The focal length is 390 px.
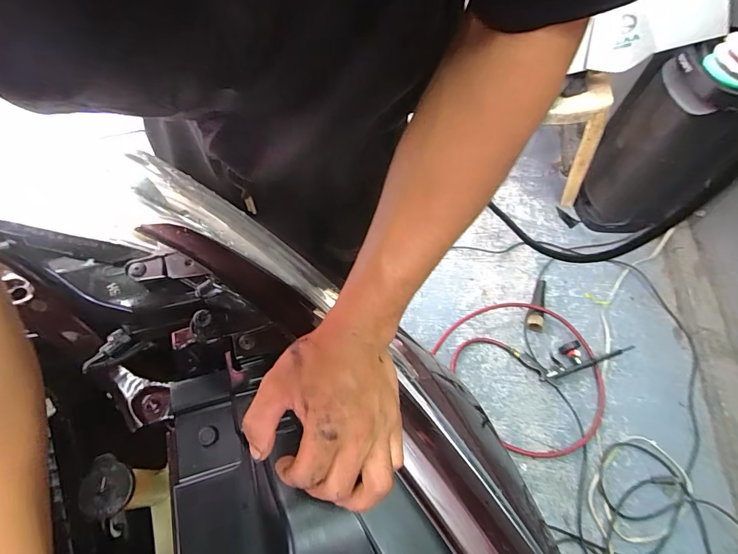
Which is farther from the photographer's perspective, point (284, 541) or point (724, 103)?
point (724, 103)

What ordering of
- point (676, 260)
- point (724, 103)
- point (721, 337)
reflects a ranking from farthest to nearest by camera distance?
point (676, 260) > point (721, 337) > point (724, 103)

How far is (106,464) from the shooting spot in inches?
13.17

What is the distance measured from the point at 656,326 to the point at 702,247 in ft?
1.116

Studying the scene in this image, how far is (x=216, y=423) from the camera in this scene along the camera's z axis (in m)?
0.376

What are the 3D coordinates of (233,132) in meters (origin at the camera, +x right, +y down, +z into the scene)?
(-0.128, -0.137, 0.370)

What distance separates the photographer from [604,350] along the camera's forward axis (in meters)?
1.180

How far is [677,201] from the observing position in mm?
1235

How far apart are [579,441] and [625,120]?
98.2cm

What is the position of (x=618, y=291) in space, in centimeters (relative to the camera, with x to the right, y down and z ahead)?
(83.0, 4.7, 130.8)

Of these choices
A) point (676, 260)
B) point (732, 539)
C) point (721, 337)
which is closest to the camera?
point (732, 539)

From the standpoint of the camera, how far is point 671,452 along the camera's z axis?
1033mm

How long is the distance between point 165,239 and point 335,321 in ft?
0.615

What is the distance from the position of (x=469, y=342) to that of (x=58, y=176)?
1.046 metres

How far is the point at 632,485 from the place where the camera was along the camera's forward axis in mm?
1000

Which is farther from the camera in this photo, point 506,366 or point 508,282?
point 508,282

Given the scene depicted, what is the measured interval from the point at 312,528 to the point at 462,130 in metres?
0.300

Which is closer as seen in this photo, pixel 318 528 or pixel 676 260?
pixel 318 528

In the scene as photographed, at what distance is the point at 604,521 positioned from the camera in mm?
949

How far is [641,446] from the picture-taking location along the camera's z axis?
1047 mm

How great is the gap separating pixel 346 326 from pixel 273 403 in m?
0.075

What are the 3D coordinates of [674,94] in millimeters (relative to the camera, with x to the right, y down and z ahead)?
(804, -482, 1035)

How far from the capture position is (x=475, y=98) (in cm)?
23.3
